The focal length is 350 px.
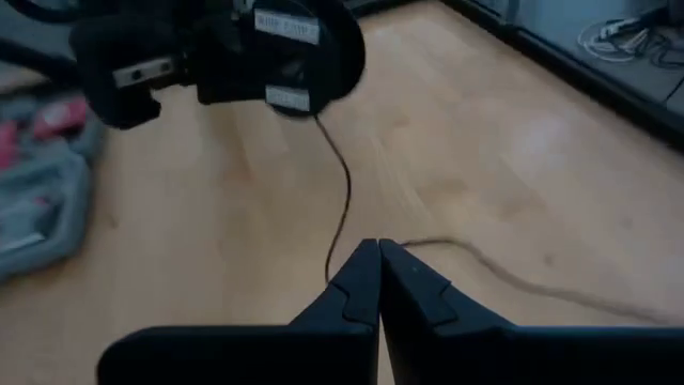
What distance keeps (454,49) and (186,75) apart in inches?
13.50

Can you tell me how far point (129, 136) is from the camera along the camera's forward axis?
1.357 ft

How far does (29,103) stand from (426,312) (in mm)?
576

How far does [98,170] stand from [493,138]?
418 mm

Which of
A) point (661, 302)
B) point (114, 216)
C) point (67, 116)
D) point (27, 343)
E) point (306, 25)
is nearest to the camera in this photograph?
point (306, 25)

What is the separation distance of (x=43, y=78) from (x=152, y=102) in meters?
0.398

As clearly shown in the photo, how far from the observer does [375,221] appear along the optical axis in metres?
0.292

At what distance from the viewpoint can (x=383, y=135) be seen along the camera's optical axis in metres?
0.358

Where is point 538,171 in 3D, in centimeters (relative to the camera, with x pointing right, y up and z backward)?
(16.9, 1.9, -30.4)

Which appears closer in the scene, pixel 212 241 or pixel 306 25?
pixel 306 25

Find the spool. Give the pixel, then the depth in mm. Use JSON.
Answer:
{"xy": [289, 64], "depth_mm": 208}

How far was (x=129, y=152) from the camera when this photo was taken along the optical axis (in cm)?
39.4

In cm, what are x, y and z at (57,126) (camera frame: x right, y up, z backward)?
(-33.1, 7.7, -39.5)

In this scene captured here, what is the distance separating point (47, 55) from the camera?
42.3 centimetres

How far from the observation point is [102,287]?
283 mm

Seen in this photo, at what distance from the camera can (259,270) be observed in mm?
275

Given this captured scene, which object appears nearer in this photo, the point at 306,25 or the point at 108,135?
the point at 306,25

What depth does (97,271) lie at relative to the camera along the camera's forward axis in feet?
0.963

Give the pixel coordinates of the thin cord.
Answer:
[339, 230]
